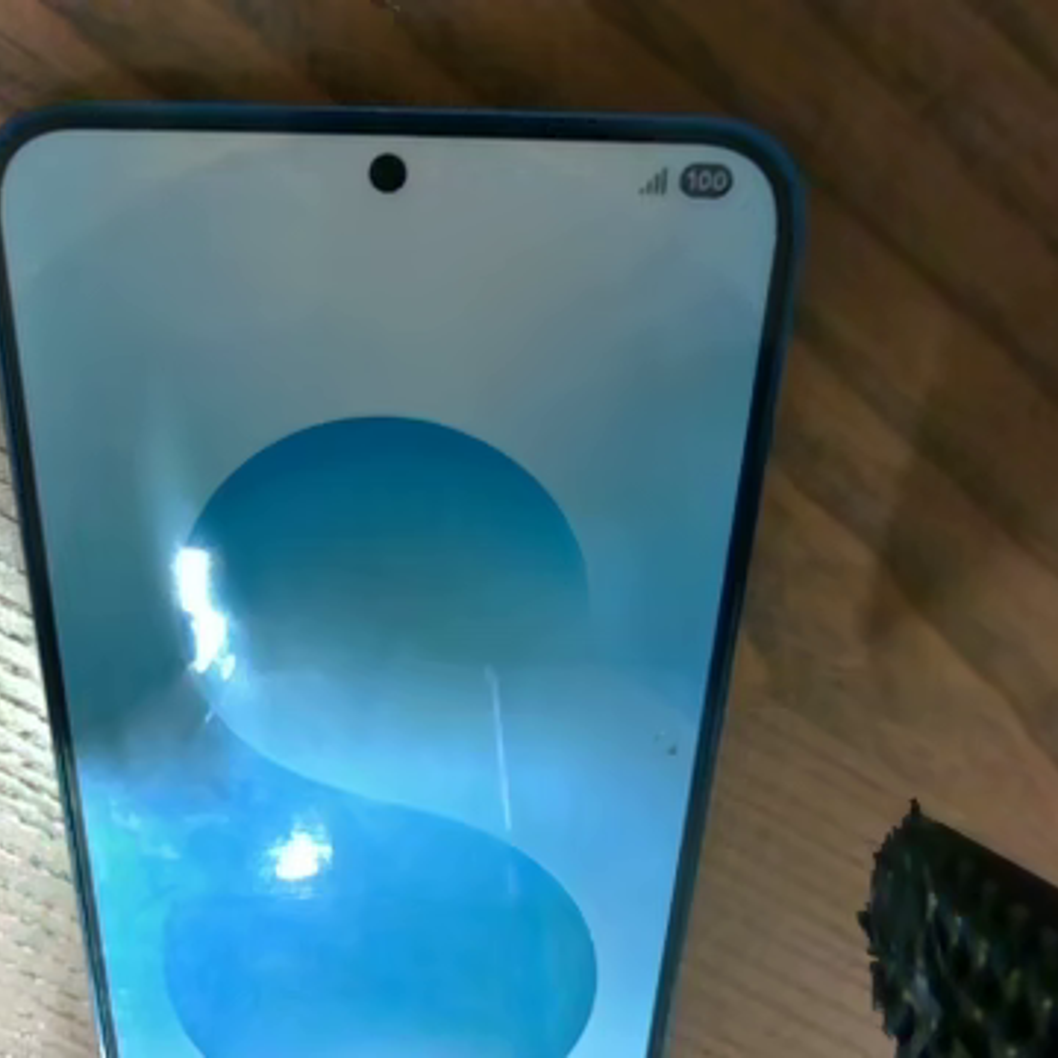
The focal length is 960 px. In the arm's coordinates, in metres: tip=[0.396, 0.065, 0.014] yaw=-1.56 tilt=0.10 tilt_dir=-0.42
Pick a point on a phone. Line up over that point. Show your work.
Phone: pixel (392, 589)
Where the gripper would land: (409, 775)
Offset right in the picture ~ -0.002 m
Offset up in the picture ~ 0.023 m
Picture right, in the arm's axes = (cos(yaw), sin(yaw)) = (cos(-1.56), sin(-1.56)) = (0.011, -1.000)
Picture up, in the arm's axes = (-sin(yaw), cos(yaw)) = (1.000, 0.011)
Move = offset right * picture right + offset up * picture up = -0.002 * (0.011, -1.000) + 0.023 * (1.000, 0.011) = (0.023, 0.002) m
Target = tip + move = (0.396, 0.065) + (0.023, 0.002) = (0.419, 0.067) m
Distance to move = sqrt(0.023**2 + 0.002**2) = 0.023 m
Lined up already (within 0.02 m)? 0.023 >= 0.02, so no
